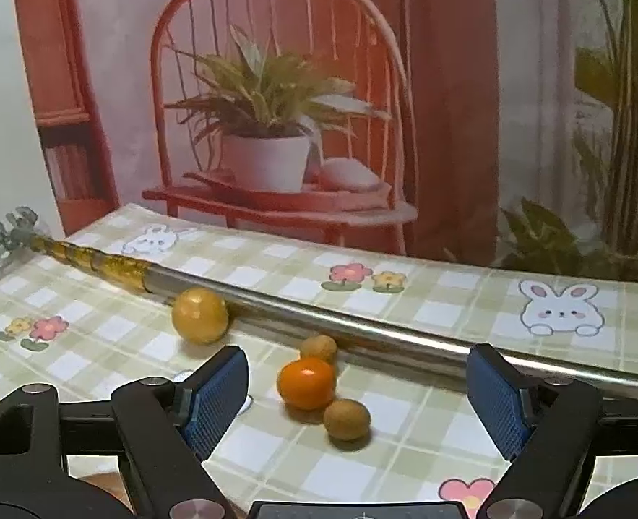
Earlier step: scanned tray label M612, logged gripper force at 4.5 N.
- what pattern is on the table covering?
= It has a pale green and white check with bunnies and flowers.
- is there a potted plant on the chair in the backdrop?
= Yes, a potted plant is on the chair in the backdrop.
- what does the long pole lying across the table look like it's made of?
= Shiny metal
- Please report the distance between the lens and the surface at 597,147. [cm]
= 58.7
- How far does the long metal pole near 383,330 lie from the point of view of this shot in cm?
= 39.3
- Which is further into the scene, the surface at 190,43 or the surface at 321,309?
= surface at 190,43
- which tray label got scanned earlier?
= M612
